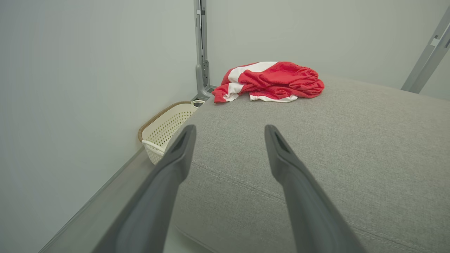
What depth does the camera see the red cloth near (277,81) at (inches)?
15.1 inches
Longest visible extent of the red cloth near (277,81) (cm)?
24.2 centimeters
